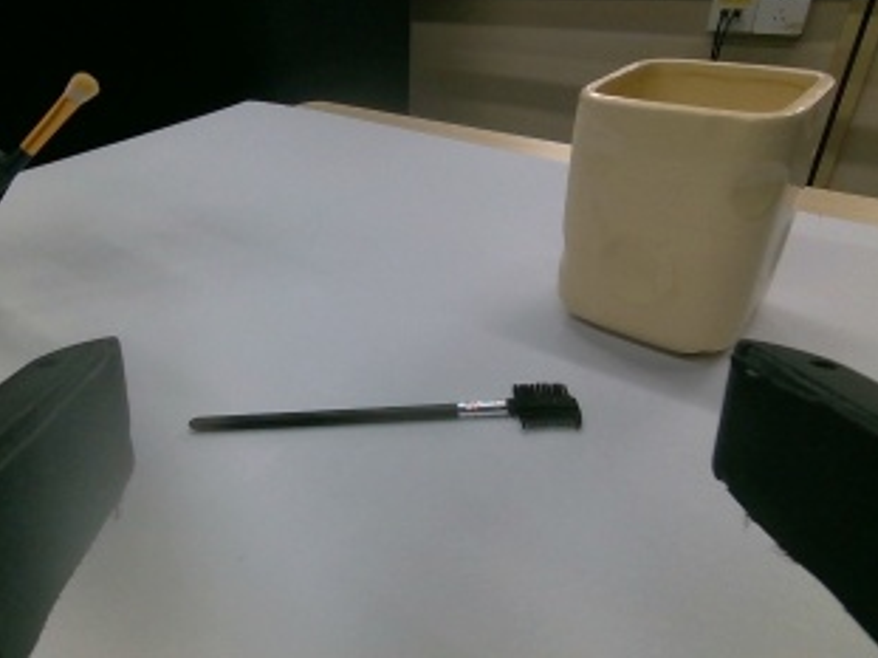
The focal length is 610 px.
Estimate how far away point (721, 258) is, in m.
0.239
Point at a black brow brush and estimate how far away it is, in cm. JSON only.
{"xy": [543, 405], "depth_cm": 25.1}
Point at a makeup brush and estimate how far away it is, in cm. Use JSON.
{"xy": [83, 88], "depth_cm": 28.3}
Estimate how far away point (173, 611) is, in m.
0.192
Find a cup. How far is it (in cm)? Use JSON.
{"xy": [698, 128], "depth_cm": 22.1}
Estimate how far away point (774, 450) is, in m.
0.075
